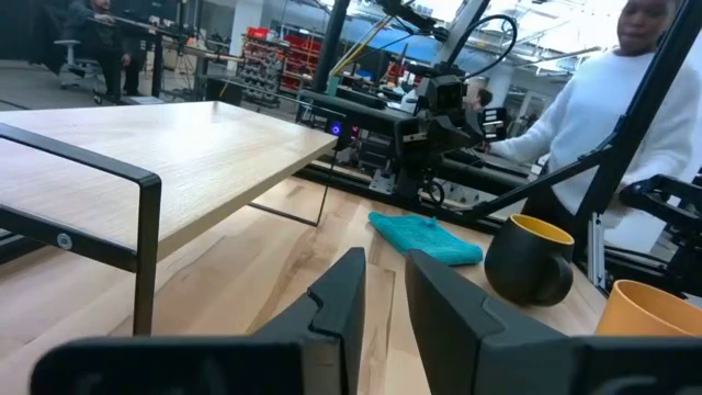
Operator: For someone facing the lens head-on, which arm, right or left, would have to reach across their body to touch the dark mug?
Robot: right
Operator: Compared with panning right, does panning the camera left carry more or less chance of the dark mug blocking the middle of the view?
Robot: less
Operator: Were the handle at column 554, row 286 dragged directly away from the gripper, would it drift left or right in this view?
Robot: right
